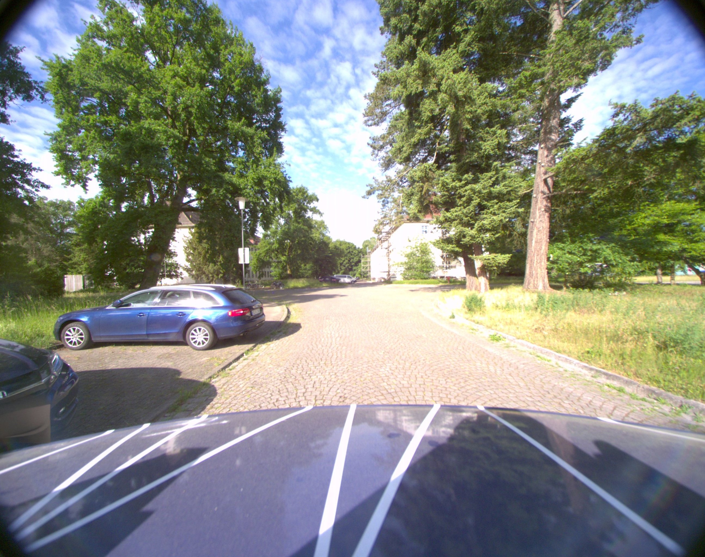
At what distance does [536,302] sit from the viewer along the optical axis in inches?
358

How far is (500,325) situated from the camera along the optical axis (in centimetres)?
724

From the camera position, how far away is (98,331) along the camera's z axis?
5.41 m

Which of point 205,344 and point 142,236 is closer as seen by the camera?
point 205,344

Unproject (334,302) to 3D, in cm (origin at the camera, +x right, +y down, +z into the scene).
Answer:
(-126, 133, 1599)

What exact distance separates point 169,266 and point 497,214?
42.9m

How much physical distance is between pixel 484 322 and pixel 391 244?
54.6 m

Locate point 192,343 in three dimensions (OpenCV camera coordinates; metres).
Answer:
(-3.53, 1.34, 5.40)

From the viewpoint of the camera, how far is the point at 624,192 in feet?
39.4

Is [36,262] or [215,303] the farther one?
[36,262]

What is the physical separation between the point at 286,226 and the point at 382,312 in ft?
154

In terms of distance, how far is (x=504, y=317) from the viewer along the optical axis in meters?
7.67

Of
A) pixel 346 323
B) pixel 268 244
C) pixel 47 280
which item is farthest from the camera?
pixel 268 244

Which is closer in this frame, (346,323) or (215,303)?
(215,303)

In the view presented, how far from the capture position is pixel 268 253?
53.9 metres

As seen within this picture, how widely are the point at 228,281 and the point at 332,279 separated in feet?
65.3

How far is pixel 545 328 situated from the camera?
6.13 metres

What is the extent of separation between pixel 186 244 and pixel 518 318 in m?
45.1

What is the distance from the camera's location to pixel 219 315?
5.41 m

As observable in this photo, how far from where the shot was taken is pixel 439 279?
39.8 metres

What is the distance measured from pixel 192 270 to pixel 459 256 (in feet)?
130

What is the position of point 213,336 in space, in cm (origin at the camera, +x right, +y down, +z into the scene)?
(-306, 119, 540)

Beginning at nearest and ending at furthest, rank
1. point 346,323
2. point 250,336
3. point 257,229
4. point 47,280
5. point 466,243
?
1. point 250,336
2. point 346,323
3. point 466,243
4. point 47,280
5. point 257,229
